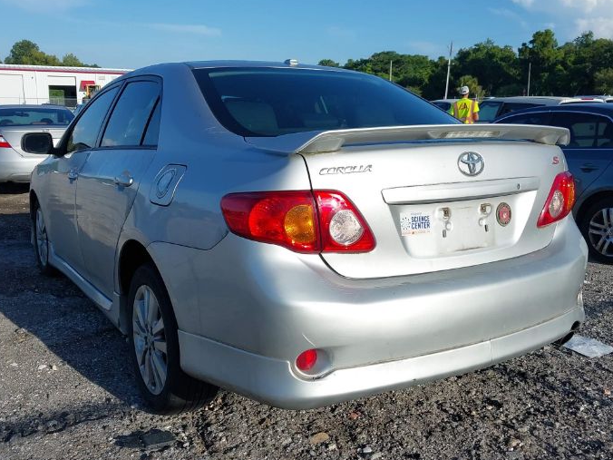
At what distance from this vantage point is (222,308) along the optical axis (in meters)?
2.39

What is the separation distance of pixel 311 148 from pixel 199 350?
906mm

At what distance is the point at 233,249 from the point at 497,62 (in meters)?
82.0

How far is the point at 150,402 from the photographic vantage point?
3011mm

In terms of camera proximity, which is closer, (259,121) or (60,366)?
(259,121)

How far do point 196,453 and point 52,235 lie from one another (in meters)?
2.68

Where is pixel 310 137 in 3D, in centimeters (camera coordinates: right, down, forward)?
(1, -32, 228)

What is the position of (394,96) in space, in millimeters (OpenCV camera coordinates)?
(495, -746, 3674)

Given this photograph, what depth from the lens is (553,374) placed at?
11.3 feet

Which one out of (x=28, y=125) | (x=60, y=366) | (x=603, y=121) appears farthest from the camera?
(x=28, y=125)

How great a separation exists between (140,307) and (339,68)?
6.19 feet

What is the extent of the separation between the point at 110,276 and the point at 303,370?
1568 mm

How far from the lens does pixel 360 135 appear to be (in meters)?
2.38

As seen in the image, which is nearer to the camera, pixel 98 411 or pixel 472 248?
pixel 472 248

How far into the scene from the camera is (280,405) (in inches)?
90.8

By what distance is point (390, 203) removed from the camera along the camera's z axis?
2.36m

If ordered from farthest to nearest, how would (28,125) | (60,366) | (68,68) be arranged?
(68,68) > (28,125) > (60,366)

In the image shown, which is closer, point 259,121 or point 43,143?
point 259,121

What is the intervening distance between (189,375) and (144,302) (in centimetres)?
50

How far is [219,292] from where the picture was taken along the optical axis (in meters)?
2.39

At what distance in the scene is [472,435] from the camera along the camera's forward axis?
2.84 metres

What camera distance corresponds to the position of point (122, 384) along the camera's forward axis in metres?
3.41

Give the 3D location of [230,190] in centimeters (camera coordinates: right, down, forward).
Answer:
(-28, -14, 240)
